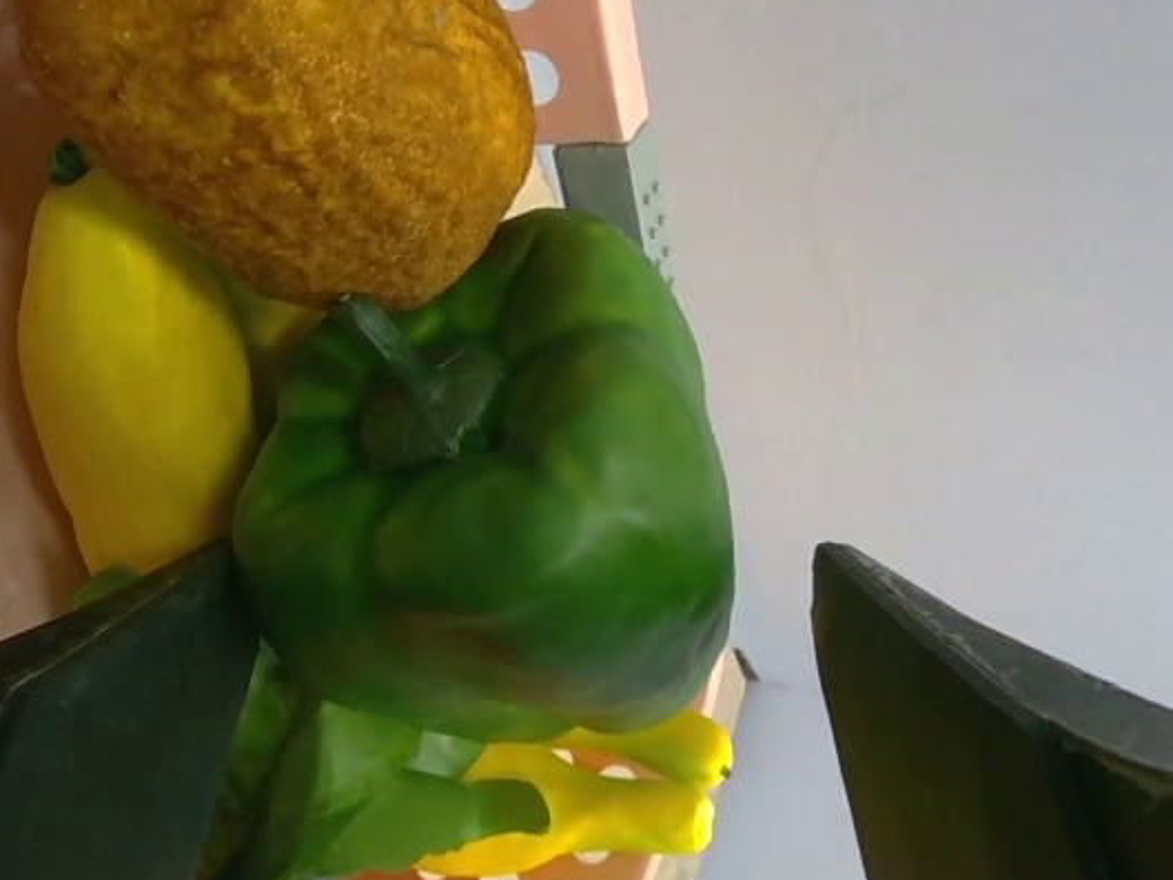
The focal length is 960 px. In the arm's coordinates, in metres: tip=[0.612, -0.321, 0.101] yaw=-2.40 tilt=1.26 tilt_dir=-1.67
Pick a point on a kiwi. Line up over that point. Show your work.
Kiwi: at (273, 56)
Going straight down, the gripper lands at: (535, 561)
Gap right in the image ~ -0.048 m
Gap up in the image ~ 0.066 m
Image right, in the arm's axes = (cos(yaw), sin(yaw)) = (cos(-2.40), sin(-2.40)) = (-0.737, -0.675)
Image up, in the arm's axes = (-sin(yaw), cos(yaw)) = (0.675, -0.737)
Move = gap right * image right + gap up * image up = -0.048 * (-0.737, -0.675) + 0.066 * (0.675, -0.737) = (0.080, -0.016) m
Target = tip + move = (0.612, -0.321) + (0.080, -0.016) = (0.692, -0.337) m
Distance to move = sqrt(0.080**2 + (-0.016)**2) = 0.082 m
Lined up before moving (within 0.02 m)? 0.082 >= 0.02, so no
